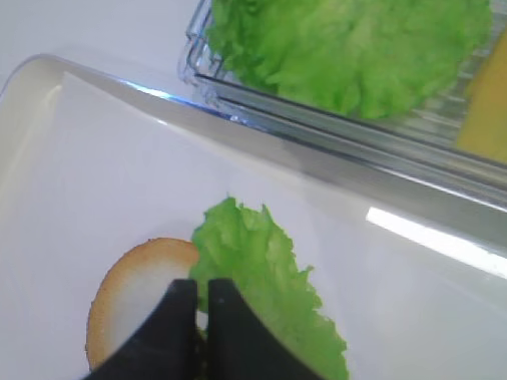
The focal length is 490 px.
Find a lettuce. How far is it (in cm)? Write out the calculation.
Position in the image: (366, 54)
Edges: (220, 54), (469, 54)
Apparent size = 469 − 220 = 249 px
Real size ≈ 10.2 cm
Depth = focal length × real size ÷ apparent size = 490 × 10.2 ÷ 249 = 20.1 cm
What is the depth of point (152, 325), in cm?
9.3
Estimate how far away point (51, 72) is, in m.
0.338
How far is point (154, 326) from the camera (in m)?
0.092
